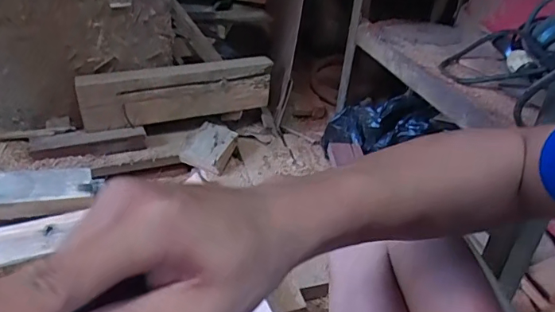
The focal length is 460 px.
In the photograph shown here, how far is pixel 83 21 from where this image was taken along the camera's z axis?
0.876 metres

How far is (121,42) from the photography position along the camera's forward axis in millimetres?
929

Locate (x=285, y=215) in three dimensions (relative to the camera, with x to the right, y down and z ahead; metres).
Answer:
(0.003, 0.027, 0.211)

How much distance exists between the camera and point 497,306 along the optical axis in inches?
17.09

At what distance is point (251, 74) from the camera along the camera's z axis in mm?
1022

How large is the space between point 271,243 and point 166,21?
840 millimetres

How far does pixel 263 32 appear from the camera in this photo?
1.183m

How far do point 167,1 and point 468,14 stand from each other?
0.647 m

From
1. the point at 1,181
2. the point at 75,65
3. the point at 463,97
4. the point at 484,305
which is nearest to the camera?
the point at 484,305

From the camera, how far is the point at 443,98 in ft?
2.287

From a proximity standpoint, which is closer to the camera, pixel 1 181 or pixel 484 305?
pixel 484 305

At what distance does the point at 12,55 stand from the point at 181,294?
0.859m

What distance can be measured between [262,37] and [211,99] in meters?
0.268

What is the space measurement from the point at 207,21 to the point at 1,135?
0.556 m

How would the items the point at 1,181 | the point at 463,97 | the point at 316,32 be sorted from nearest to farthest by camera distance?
1. the point at 463,97
2. the point at 1,181
3. the point at 316,32

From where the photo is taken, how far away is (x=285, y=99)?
3.448ft

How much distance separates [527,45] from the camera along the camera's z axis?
0.737 m

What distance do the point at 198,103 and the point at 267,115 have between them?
18.5 cm

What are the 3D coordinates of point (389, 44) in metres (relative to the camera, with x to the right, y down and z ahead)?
(0.213, -0.211, 0.873)

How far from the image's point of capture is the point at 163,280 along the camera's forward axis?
174 mm

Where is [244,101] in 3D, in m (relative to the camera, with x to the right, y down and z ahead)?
(-0.076, -0.126, 1.062)

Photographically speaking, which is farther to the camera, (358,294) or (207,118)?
(207,118)

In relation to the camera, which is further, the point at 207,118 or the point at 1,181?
the point at 207,118
